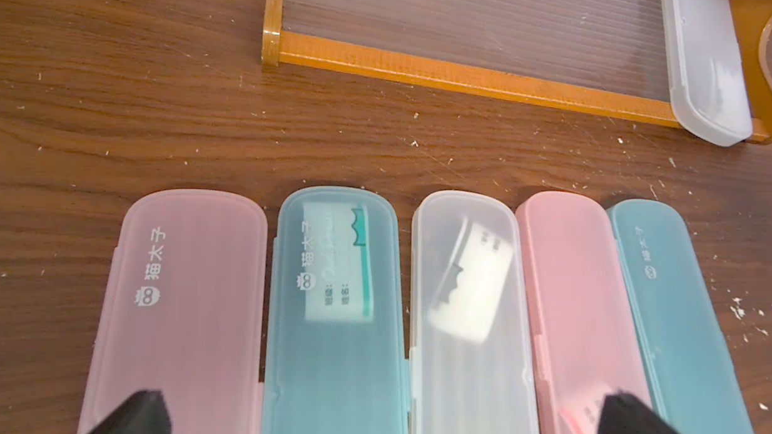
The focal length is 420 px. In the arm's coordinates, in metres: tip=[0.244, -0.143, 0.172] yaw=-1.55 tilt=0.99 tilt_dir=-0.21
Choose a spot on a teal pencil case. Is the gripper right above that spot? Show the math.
Teal pencil case: pixel (335, 387)
Spot straight below the gripper: (305, 400)
Gap right in the image ~ 0.015 m
Gap up in the image ~ 0.006 m
Image right, in the arm's axes = (cos(yaw), sin(yaw)) = (cos(-1.55), sin(-1.55)) = (0.021, -1.000)
Image up, in the arm's axes = (-sin(yaw), cos(yaw)) = (1.000, 0.021)
Move = gap right * image right + gap up * image up = 0.015 * (0.021, -1.000) + 0.006 * (1.000, 0.021) = (0.006, -0.015) m
New position = tip + move = (0.244, -0.143) + (0.006, -0.015) = (0.250, -0.158) m
Distance to move = sqrt(0.006**2 + (-0.015)**2) = 0.016 m
Lined up (within 0.02 m)? 0.016 < 0.02, so yes
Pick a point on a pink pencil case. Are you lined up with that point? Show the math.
Pink pencil case: pixel (181, 316)
Spot straight below the gripper: (305, 400)
Gap right in the image ~ -0.065 m
Gap up in the image ~ 0.035 m
Image right, in the arm's axes = (cos(yaw), sin(yaw)) = (cos(-1.55), sin(-1.55)) = (0.021, -1.000)
Image up, in the arm's axes = (-sin(yaw), cos(yaw)) = (1.000, 0.021)
Move = gap right * image right + gap up * image up = -0.065 * (0.021, -1.000) + 0.035 * (1.000, 0.021) = (0.034, 0.066) m
New position = tip + move = (0.244, -0.143) + (0.034, 0.066) = (0.278, -0.077) m
Distance to move = sqrt(0.034**2 + 0.066**2) = 0.074 m
Lined up (within 0.02 m)? 0.074 >= 0.02, so no
